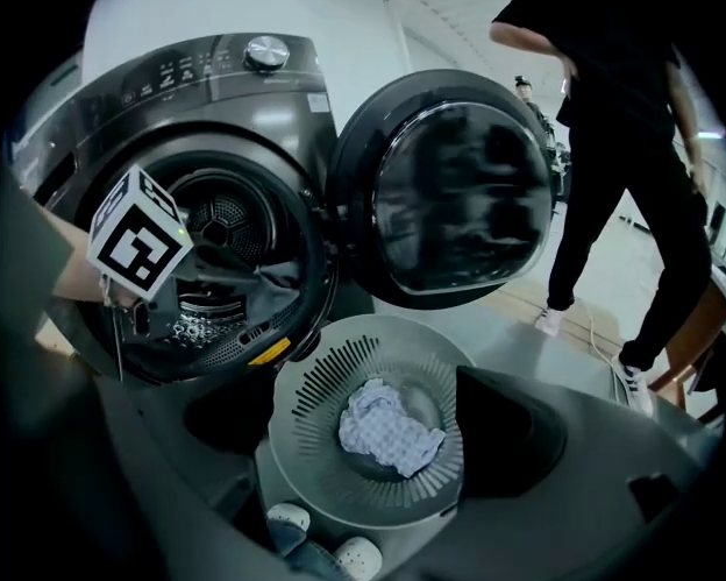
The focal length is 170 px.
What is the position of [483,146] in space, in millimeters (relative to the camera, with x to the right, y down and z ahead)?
(173, -206, 177)

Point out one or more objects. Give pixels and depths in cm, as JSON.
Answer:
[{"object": "checked cloth", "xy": [386, 429], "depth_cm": 35.2}, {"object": "basket", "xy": [312, 385], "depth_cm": 36.3}]

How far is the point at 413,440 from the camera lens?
330 mm

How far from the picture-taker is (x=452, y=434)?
296 mm

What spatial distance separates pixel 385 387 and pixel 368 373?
0.069m

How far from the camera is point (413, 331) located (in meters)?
0.336

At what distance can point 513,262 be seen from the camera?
0.890 ft

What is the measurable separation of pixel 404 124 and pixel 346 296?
36.2 centimetres

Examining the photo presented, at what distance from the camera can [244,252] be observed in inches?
24.29

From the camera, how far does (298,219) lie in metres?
0.284

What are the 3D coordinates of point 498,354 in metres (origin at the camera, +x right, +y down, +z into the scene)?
(0.456, 0.219, 0.490)

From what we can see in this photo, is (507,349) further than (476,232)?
Yes

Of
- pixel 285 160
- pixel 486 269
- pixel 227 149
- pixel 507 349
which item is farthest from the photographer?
pixel 507 349

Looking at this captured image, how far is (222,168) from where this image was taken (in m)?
0.178

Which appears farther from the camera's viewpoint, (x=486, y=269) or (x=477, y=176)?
(x=486, y=269)

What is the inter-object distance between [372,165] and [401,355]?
397 mm

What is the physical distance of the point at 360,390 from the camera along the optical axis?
481 millimetres

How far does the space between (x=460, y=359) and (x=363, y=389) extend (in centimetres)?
31.9
